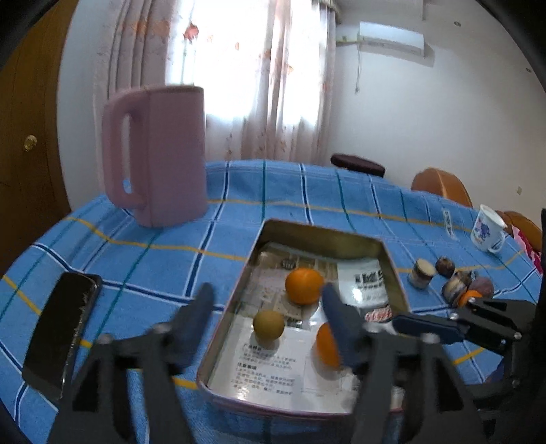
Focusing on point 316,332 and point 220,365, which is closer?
point 220,365

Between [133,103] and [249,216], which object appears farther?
[249,216]

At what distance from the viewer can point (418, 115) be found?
5.374 ft

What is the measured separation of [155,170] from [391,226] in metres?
0.416

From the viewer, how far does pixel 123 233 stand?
10.34 inches

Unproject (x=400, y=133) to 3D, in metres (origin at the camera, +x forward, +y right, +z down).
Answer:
(1.869, 1.560, -1.176)

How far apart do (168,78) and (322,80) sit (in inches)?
69.55

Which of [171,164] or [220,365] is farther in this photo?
[171,164]

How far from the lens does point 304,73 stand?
59.01 inches

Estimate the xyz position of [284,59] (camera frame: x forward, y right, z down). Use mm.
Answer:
(1146, 132, -1290)

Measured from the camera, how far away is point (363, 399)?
0.041 meters

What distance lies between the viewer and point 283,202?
1.245 feet

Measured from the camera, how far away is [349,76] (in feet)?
6.071

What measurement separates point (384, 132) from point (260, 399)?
105.21 inches

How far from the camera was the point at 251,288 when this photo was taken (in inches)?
8.17

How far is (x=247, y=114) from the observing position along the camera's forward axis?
3.972 feet

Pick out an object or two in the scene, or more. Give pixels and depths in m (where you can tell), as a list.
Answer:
- white mug (488, 232)
- metal tray (321, 230): 0.239 m
- pink jug (160, 154): 0.244 m
- yellow-green fruit (269, 324): 0.144 m
- phone (60, 335)

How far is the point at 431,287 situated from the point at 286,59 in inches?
65.91
